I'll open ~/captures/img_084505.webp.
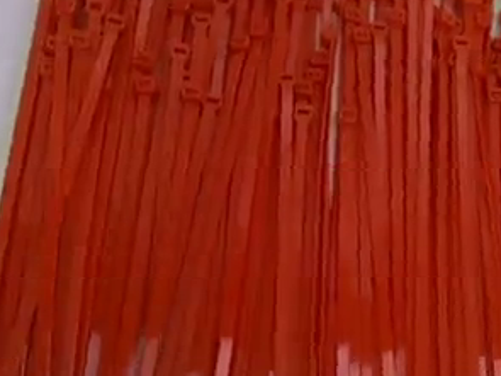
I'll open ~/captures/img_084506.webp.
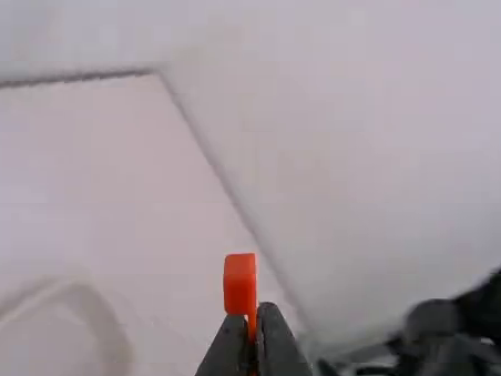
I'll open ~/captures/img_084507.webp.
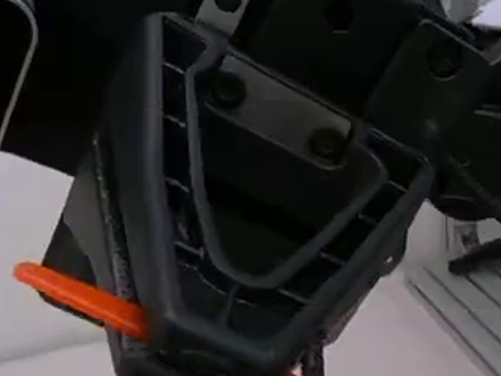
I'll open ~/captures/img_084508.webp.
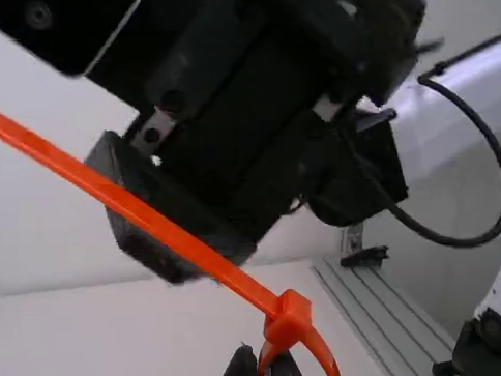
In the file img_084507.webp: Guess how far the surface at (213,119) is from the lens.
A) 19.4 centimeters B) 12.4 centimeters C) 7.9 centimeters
B
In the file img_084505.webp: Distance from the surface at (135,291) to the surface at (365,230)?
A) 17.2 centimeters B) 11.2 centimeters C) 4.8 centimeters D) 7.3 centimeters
B
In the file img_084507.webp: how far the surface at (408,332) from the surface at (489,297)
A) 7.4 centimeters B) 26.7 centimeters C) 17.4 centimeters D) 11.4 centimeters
D
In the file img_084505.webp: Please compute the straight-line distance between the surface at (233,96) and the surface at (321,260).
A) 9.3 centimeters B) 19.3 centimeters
A
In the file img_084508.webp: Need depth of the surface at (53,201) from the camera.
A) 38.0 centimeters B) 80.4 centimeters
B
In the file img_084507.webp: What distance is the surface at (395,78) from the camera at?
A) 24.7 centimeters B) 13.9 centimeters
B
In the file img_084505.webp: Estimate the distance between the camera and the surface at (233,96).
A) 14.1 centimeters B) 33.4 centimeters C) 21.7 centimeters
B
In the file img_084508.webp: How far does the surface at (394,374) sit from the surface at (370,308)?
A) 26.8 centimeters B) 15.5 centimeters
B
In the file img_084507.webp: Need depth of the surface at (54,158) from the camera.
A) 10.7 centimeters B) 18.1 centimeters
B
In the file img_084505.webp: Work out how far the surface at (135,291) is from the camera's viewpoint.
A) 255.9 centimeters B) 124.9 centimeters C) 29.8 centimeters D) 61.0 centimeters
C
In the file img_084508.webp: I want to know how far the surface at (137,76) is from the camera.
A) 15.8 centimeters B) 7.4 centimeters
A
